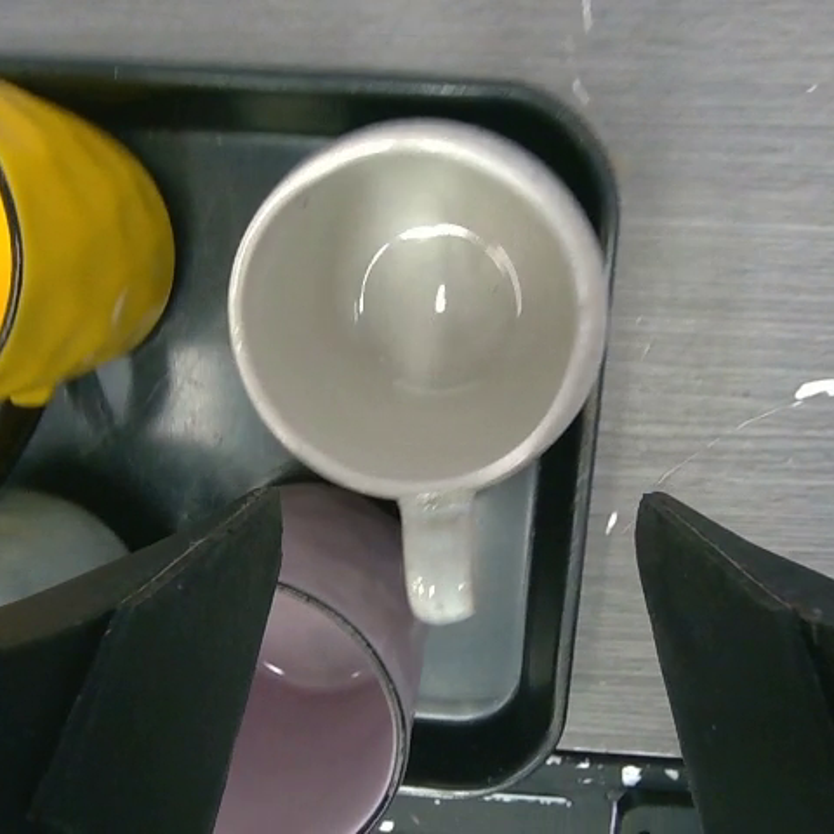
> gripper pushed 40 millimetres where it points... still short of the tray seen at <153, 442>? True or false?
true
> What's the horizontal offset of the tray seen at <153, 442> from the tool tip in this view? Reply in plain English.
Around 110 millimetres left.
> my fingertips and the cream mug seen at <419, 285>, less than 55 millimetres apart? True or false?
false
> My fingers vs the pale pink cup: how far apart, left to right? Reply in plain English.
42 millimetres left or so.
